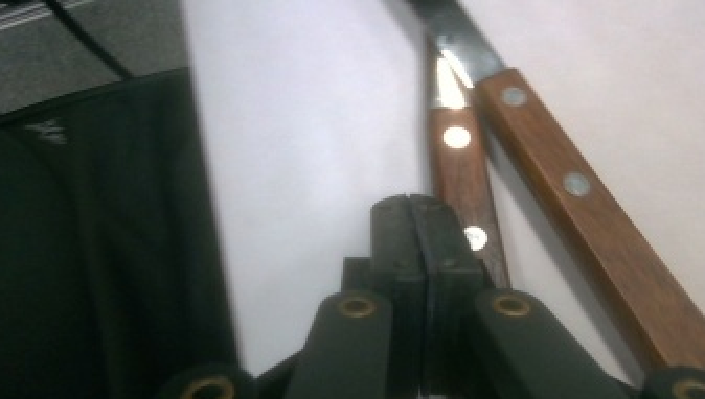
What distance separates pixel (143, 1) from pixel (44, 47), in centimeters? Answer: 26.2 cm.
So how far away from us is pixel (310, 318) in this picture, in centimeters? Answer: 11.2 cm.
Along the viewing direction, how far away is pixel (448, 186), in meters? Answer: 0.095 m.
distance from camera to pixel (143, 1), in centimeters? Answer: 108.7 cm.
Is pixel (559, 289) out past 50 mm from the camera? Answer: Yes.
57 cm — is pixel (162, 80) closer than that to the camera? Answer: Yes.
